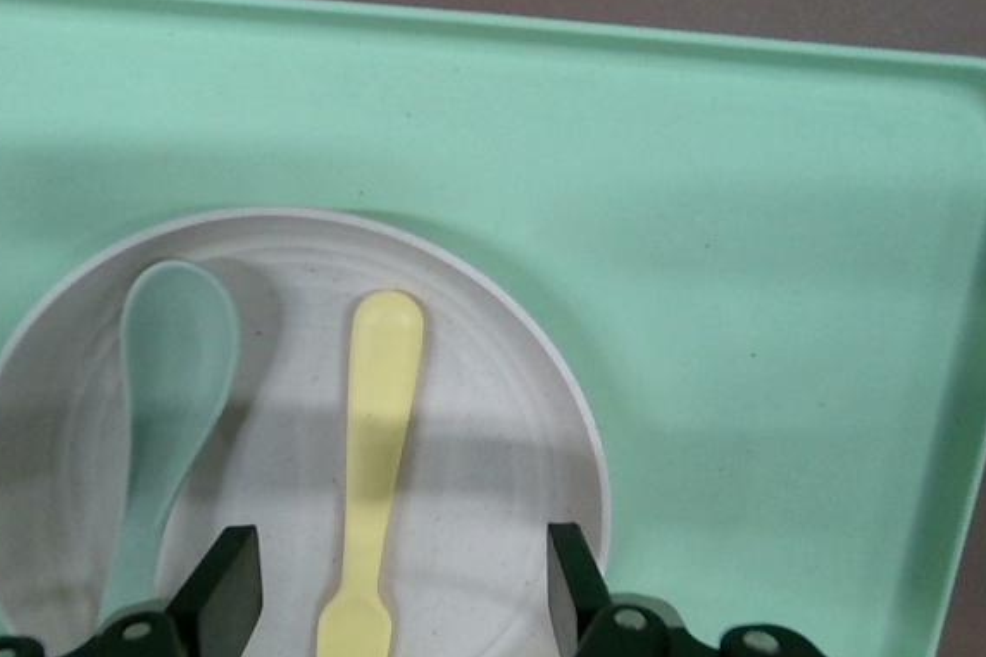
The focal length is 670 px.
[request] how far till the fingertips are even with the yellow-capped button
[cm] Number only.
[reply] Can't see any yellow-capped button.
[request] Where in the image do you see the small pale-yellow plastic fork, and how far from the camera (in cm)?
[reply] (373, 494), 21.9 cm
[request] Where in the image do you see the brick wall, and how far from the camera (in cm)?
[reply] Not in frame.
